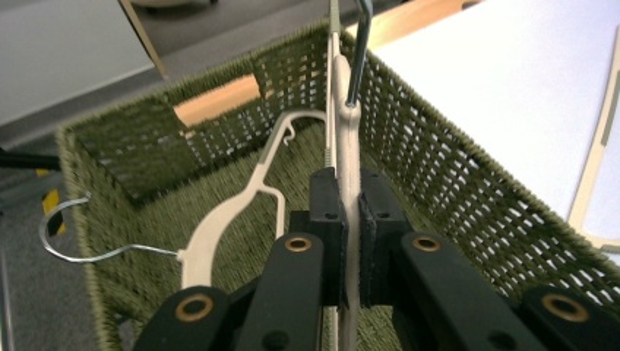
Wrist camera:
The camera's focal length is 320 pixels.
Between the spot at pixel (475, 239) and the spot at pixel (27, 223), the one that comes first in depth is the spot at pixel (475, 239).
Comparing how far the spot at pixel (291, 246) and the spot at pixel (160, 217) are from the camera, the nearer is the spot at pixel (291, 246).
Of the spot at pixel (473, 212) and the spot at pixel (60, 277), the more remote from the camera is the spot at pixel (60, 277).
